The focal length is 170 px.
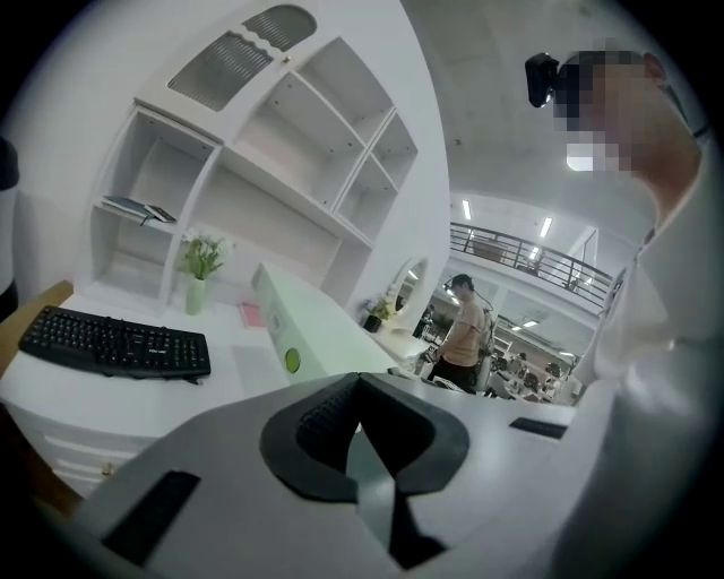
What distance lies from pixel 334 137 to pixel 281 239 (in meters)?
0.485

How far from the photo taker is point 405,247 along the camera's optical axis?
4.600 feet

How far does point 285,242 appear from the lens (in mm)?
733

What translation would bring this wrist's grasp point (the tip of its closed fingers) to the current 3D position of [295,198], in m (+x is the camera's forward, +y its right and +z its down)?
(0.427, -0.226, -0.377)

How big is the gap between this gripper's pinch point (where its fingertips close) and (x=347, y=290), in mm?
728

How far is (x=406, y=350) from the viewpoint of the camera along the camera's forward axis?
1287 mm

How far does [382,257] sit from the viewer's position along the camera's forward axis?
48.67 inches

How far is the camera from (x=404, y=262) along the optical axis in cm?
148.5

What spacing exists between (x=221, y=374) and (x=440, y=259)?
237.7 cm

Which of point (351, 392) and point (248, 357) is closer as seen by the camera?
point (351, 392)

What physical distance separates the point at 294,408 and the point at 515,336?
5.349 meters

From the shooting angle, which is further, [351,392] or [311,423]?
[351,392]

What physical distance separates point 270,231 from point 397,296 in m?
1.232

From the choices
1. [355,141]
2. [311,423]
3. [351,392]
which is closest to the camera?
[311,423]

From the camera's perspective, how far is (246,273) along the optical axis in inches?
25.66

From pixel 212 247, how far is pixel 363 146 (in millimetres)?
636

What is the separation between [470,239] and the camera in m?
3.936

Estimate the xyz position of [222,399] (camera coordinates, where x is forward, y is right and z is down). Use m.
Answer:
(0.256, -0.275, 0.222)

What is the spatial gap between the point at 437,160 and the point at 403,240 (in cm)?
90.1

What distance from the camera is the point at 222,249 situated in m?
0.413

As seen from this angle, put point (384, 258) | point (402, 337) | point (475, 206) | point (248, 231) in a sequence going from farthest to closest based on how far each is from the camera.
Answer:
1. point (475, 206)
2. point (402, 337)
3. point (384, 258)
4. point (248, 231)

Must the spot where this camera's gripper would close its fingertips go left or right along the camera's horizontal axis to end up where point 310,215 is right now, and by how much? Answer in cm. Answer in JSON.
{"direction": "left", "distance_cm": 21.5}

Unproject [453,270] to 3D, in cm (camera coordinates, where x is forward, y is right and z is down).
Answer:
(411.0, 247.4, -52.0)

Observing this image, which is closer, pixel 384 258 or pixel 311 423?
pixel 311 423

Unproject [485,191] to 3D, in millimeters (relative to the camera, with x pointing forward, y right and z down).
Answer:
(3443, 3296, -2566)

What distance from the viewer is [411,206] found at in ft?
4.108

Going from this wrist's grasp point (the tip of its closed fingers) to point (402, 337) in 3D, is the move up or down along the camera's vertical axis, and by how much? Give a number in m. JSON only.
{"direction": "down", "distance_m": 0.397}
